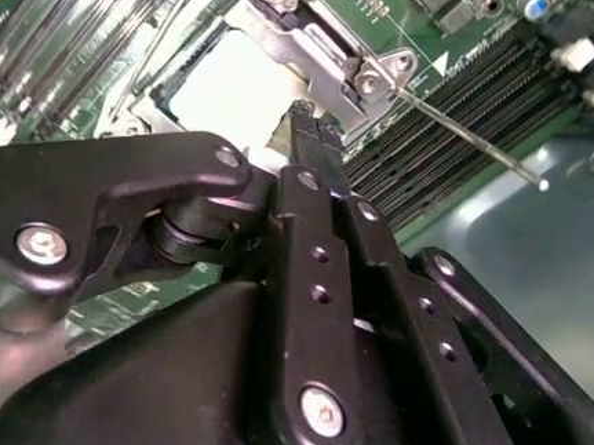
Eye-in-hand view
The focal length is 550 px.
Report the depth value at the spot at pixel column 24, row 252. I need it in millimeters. 65
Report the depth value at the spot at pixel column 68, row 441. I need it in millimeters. 53
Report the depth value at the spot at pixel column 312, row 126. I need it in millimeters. 151
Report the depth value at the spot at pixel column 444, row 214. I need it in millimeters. 226
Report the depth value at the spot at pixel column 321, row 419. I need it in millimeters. 63
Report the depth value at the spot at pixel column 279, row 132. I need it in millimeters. 150
